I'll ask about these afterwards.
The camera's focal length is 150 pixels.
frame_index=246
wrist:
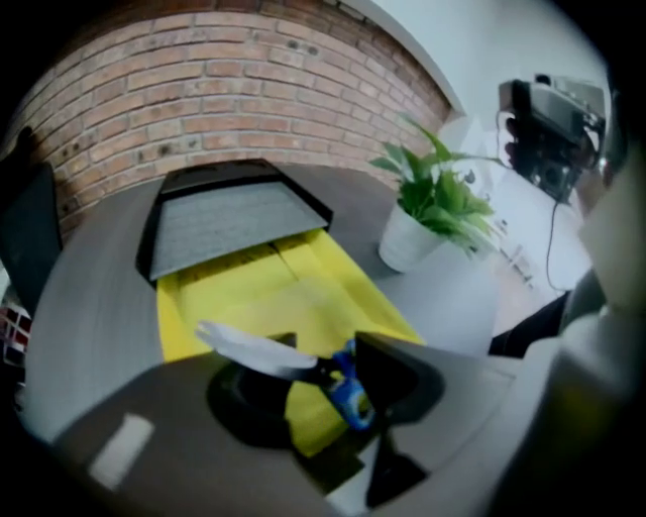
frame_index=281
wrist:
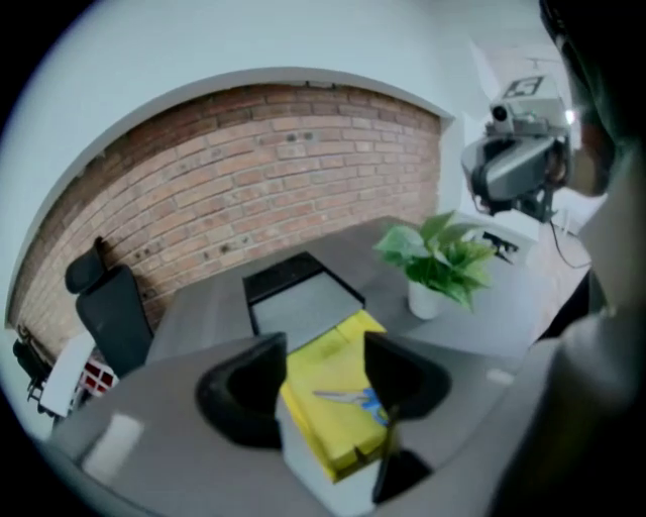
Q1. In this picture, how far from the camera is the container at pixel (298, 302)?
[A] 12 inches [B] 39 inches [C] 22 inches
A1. [A]

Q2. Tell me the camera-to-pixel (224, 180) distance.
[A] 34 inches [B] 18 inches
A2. [B]

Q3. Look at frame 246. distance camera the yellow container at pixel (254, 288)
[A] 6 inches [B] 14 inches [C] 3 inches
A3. [A]

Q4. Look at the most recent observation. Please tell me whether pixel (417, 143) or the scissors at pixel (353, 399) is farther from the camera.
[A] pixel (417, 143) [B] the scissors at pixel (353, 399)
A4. [A]

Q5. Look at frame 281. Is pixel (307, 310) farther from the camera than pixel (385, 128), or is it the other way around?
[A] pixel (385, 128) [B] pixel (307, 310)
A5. [A]

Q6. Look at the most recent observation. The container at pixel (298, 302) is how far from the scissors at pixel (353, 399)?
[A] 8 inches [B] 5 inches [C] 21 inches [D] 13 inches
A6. [A]

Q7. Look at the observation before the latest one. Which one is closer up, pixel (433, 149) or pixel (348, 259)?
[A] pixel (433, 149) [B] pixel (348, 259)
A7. [B]

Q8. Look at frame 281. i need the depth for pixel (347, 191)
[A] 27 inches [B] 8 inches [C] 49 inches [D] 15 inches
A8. [A]

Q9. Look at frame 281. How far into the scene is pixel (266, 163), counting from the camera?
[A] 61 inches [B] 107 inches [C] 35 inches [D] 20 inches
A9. [D]

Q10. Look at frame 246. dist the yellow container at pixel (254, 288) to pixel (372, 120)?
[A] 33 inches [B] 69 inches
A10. [A]

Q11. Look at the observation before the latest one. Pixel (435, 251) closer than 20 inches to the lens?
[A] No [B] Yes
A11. [B]

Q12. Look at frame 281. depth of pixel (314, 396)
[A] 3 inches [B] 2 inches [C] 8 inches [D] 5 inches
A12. [C]

